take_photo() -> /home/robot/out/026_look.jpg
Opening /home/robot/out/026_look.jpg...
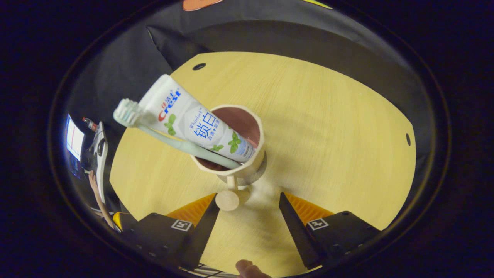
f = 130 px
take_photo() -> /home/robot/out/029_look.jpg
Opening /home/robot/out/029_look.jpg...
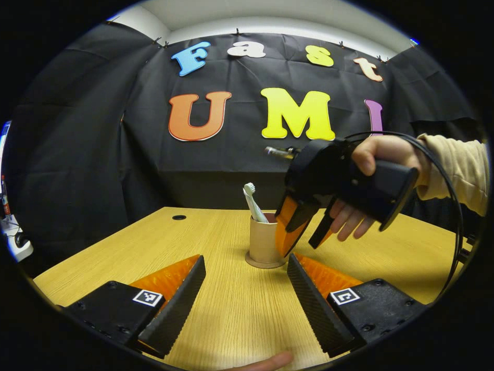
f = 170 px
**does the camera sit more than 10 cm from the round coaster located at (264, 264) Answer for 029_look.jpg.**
yes

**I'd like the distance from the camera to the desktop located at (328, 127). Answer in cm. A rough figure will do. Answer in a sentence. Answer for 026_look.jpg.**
By my estimate, the desktop located at (328, 127) is 21 cm from the camera.

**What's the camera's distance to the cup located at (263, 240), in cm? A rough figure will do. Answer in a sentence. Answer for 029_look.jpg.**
Seen from the camera, the cup located at (263, 240) lies at a depth of 29 cm.

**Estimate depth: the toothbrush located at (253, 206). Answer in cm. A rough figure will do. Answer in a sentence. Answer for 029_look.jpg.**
The distance between the lens and the toothbrush located at (253, 206) is 30 cm.

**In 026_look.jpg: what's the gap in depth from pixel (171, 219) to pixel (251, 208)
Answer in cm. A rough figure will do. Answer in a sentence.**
Behind pixel (171, 219), at a greater camera distance, sits pixel (251, 208), by 12 cm.

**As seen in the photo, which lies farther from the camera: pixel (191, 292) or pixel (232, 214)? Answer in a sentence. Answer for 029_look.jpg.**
Ranking pixel (191, 292) and pixel (232, 214) by depth, the farther comes out as pixel (232, 214).

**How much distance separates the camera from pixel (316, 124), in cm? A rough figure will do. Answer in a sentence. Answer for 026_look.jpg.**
Relative to the camera, pixel (316, 124) sits at a depth of 22 cm.

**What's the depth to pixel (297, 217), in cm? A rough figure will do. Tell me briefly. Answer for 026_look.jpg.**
The photo places pixel (297, 217) at a depth of 8 cm.

